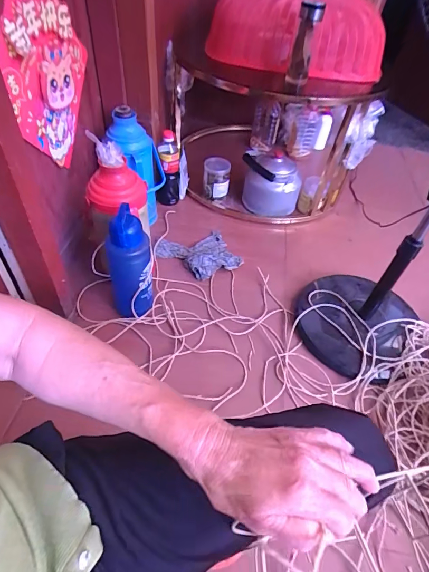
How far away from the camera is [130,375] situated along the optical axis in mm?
322

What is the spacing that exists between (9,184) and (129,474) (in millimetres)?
536

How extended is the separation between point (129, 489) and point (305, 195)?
1.12m

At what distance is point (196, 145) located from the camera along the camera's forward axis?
1550 millimetres

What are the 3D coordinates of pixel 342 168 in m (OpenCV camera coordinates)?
(0.426, -0.391, 1.162)

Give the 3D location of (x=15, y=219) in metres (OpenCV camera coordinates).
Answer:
(-0.388, -0.130, 0.682)

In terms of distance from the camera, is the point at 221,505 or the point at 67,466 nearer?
the point at 221,505

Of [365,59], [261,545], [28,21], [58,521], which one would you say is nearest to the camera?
[261,545]

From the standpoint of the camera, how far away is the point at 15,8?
619 millimetres

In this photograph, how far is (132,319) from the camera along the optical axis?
92.9 centimetres

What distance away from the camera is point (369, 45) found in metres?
1.11

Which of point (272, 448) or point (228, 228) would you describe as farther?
point (228, 228)

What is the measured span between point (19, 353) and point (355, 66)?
4.268 ft

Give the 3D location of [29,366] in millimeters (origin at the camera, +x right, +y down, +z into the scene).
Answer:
(-167, 73, 315)

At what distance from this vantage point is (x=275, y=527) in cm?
25.4

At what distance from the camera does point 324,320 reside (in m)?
0.96

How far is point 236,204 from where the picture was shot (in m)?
1.29

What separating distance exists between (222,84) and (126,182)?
1.181ft

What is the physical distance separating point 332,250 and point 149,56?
0.79 meters

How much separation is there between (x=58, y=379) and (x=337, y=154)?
1.08 meters

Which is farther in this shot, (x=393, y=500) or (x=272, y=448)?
(x=393, y=500)

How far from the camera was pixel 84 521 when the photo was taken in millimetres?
319

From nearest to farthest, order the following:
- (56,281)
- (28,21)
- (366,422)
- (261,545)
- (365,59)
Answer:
(261,545)
(366,422)
(28,21)
(56,281)
(365,59)
